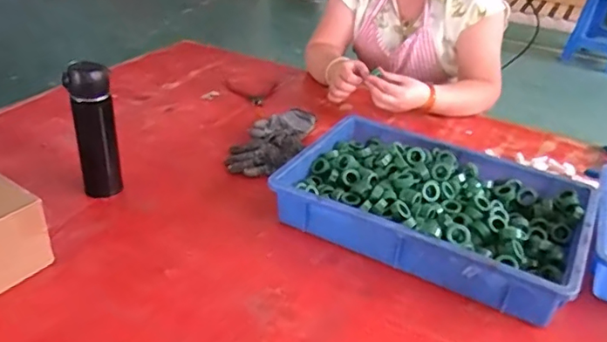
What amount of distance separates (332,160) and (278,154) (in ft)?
0.431

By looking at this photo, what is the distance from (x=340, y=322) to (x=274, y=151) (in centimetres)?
41.2

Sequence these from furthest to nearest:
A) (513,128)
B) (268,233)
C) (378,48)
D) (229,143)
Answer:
(378,48), (513,128), (229,143), (268,233)

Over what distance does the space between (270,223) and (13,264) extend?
360mm

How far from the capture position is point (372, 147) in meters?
0.954

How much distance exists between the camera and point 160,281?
73.2cm

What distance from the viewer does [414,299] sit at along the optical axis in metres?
0.722

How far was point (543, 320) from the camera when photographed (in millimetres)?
697

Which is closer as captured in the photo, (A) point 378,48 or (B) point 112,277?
(B) point 112,277

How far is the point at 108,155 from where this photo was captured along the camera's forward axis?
851 millimetres

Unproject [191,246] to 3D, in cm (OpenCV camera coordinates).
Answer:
(-16.5, 11.1, 79.6)

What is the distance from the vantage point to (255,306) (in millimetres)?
695

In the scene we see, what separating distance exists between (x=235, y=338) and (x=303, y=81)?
2.762 feet

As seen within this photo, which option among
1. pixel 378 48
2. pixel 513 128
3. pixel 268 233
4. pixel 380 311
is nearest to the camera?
pixel 380 311

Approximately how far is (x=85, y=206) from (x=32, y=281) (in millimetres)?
171

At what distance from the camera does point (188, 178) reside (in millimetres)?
932

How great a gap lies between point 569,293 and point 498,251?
0.374ft

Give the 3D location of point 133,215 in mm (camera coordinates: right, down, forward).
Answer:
(-265, 69, 845)

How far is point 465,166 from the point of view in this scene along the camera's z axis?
0.905m

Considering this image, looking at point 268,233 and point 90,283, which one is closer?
point 90,283

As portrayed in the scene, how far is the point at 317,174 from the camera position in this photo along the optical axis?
0.898 meters

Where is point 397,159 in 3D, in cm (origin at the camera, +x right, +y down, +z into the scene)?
(15.2, -1.9, 88.7)

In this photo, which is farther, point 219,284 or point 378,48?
point 378,48
